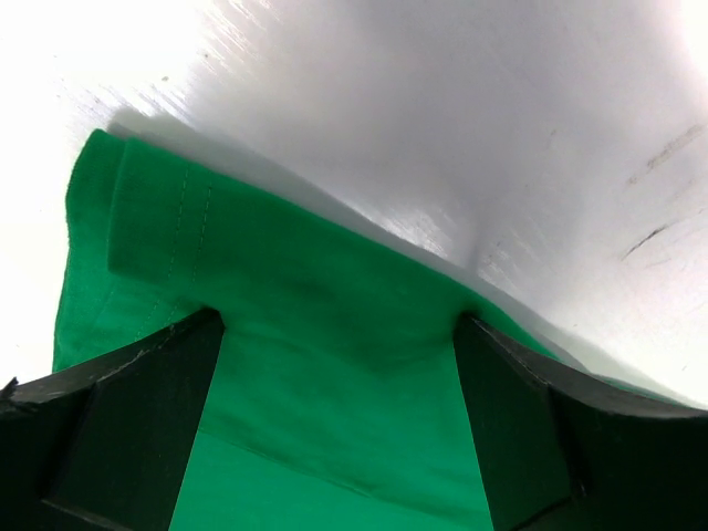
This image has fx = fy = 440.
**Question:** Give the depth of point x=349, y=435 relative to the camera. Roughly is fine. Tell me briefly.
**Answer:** From the lens, point x=349, y=435 is about 18 centimetres away.

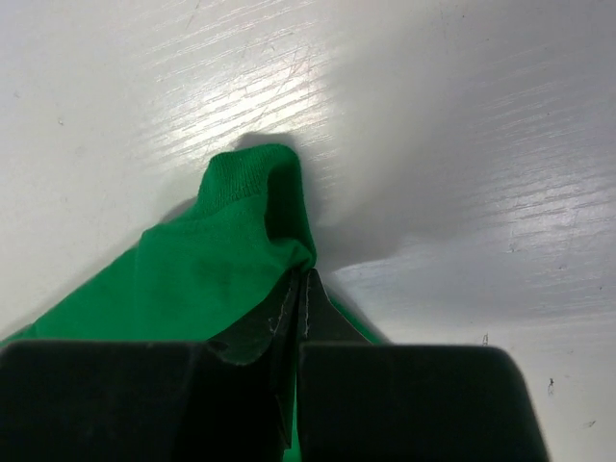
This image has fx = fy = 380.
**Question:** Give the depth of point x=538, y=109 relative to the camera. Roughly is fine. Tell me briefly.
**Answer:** From the lens, point x=538, y=109 is about 10 centimetres away.

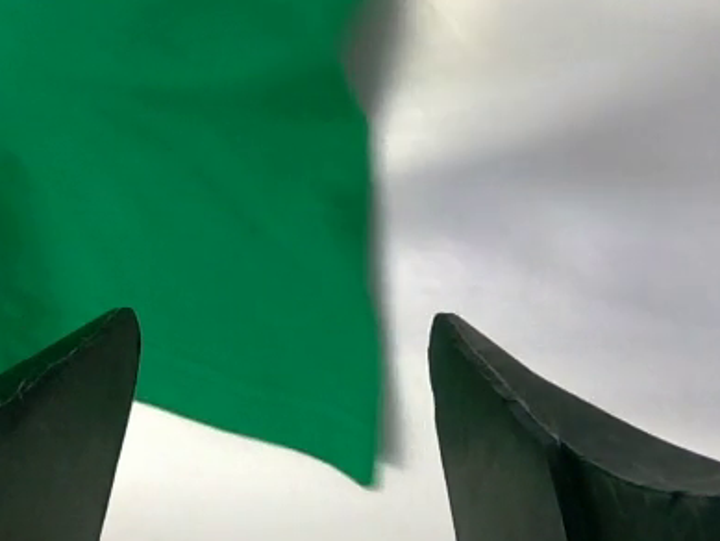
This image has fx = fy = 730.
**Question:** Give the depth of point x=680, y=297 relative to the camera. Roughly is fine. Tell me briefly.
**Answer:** From the lens, point x=680, y=297 is about 17 centimetres away.

